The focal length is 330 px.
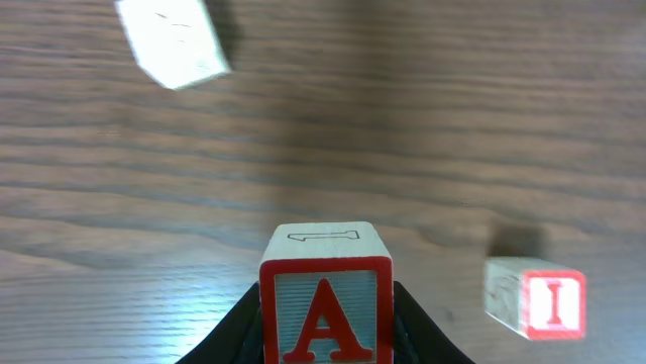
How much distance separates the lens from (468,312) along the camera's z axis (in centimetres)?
17.5

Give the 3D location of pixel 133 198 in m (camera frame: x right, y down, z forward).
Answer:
(-0.094, 0.008, 0.159)

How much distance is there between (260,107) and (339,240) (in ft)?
0.34

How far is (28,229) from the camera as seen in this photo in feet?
0.50

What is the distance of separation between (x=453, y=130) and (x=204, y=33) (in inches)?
5.15

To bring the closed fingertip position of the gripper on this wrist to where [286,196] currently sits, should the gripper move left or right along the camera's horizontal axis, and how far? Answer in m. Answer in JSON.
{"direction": "left", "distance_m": 0.019}

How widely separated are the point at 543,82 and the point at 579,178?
5.8 centimetres

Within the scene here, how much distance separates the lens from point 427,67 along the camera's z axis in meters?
0.18

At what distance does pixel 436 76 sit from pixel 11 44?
0.693 ft

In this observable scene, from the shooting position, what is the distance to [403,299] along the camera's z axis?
0.08 m

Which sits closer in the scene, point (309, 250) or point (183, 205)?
point (309, 250)

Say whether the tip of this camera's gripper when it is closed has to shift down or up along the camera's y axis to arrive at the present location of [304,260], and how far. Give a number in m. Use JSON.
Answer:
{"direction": "up", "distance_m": 0.017}

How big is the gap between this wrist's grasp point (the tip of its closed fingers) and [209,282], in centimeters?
8.9

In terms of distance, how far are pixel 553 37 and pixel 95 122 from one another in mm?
249

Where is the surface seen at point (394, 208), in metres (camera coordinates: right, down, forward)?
(0.036, 0.014, 0.172)

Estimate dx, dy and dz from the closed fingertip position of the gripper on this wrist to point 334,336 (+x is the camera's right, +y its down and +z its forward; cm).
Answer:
(0.3, 0.1, -2.2)

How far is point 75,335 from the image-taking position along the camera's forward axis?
0.15 metres

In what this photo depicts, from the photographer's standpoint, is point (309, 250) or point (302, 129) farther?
point (302, 129)

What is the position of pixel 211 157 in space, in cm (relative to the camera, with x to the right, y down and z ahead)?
(-5.7, -1.3, 16.3)

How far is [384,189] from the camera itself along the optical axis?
0.17 metres

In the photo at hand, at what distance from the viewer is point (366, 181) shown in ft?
0.56

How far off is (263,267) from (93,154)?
135 millimetres

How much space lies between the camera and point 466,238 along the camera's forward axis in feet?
0.58

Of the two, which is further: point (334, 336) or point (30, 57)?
point (30, 57)

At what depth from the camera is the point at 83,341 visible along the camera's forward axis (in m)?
0.15
